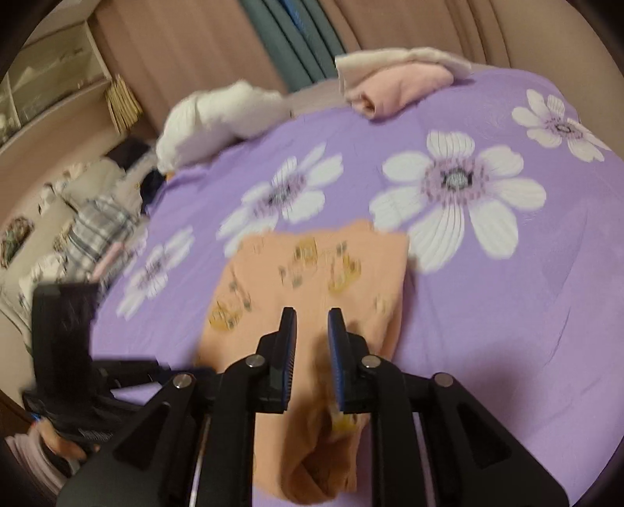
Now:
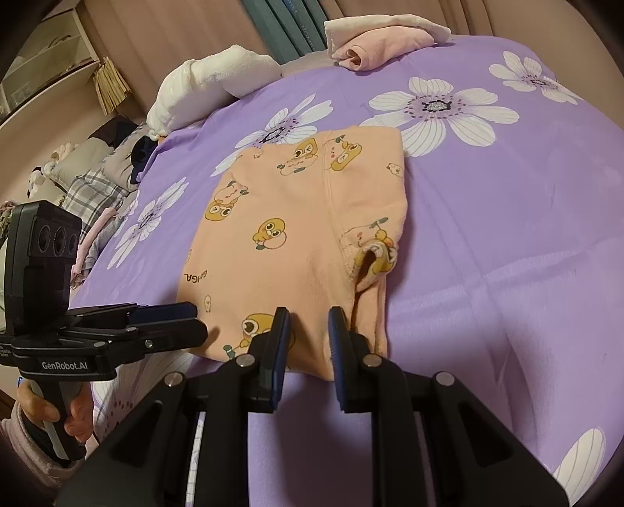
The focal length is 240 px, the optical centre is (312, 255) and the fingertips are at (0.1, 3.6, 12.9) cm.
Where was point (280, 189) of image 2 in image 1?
[279, 304]
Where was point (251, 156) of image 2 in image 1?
[252, 249]
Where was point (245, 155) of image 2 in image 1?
[246, 245]
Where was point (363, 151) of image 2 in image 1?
[361, 275]
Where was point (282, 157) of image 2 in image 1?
[283, 256]
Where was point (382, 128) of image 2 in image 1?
[386, 234]
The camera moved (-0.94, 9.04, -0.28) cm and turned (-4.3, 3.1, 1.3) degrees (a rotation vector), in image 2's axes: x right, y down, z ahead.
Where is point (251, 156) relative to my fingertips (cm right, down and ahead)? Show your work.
In image 1: (252, 249)
Lens distortion: too large to triangulate
Depth ≈ 25.7 cm
Right of the camera ≈ -7.1 cm
Down from the camera ≈ -11.6 cm
Offset = (right, down, depth) - fingertips = (-7.1, -11.6, 25.7) - (0.1, 3.6, 12.9) = (-7.2, -15.2, 12.8) cm
If I closed now, would that point be between the fingertips? no
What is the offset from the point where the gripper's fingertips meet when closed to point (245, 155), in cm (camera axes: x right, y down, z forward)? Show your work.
In image 1: (246, 245)
Lens distortion: too large to triangulate
Depth ≈ 26.5 cm
Right of the camera ≈ -8.1 cm
Down from the camera ≈ -12.2 cm
Offset = (right, down, depth) - fingertips = (-8.1, -12.2, 26.5) - (0.1, 3.6, 12.9) = (-8.2, -15.8, 13.6) cm
If I closed now, would that point be between the fingertips? no
